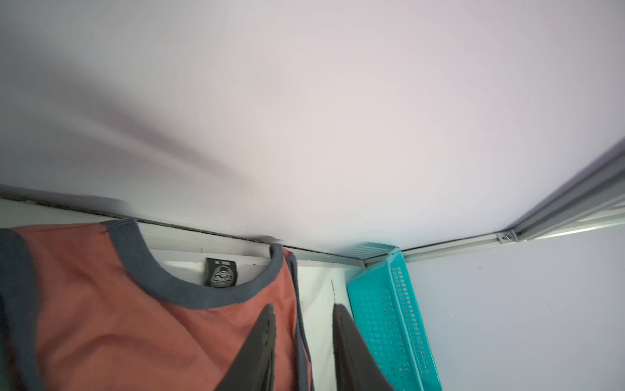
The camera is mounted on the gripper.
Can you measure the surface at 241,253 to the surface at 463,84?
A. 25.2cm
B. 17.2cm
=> A. 25.2cm
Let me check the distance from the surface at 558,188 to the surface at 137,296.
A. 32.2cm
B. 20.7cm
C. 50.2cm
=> C. 50.2cm
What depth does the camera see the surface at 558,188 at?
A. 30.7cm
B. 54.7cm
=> A. 30.7cm
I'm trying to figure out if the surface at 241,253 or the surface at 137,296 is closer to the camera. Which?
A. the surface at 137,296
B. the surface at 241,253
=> A. the surface at 137,296
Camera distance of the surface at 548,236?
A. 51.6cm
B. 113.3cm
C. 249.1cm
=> A. 51.6cm
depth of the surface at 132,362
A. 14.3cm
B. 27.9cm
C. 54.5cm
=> A. 14.3cm
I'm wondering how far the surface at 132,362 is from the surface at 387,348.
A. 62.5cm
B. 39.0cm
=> B. 39.0cm
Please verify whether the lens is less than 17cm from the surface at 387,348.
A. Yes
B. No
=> B. No
